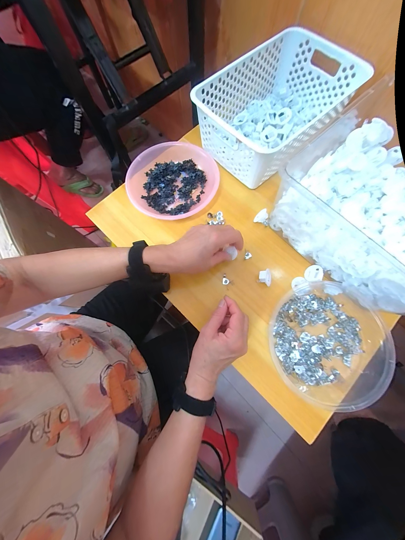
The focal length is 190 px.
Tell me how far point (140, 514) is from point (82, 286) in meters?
0.297

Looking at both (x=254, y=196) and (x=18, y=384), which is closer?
(x=18, y=384)

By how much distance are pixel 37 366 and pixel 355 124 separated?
0.655 m

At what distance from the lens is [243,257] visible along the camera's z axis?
37.5cm

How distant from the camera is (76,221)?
2.743ft

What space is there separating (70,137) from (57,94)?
0.450ft

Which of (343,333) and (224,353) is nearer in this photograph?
(224,353)

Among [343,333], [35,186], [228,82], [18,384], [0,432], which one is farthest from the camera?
[35,186]

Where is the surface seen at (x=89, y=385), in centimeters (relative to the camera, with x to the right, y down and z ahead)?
(-15.4, 15.8, 25.5)

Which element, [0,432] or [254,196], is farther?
[254,196]

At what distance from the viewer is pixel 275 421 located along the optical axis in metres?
0.714

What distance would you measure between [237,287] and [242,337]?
102mm

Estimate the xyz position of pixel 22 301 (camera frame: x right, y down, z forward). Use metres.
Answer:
(-0.249, 0.043, 0.258)

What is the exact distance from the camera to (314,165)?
0.342 metres

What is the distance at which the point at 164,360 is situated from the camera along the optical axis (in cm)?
47.0

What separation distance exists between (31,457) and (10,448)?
2.5 centimetres

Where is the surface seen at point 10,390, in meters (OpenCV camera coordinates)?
(-0.198, 0.124, 0.193)

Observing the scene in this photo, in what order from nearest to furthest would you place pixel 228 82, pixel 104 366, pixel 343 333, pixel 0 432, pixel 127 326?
1. pixel 0 432
2. pixel 104 366
3. pixel 343 333
4. pixel 228 82
5. pixel 127 326

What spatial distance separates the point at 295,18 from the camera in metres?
0.413

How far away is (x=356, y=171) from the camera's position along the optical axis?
0.352 metres

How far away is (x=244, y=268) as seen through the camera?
372 millimetres

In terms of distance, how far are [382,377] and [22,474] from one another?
0.433 meters

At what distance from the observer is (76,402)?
0.794 ft
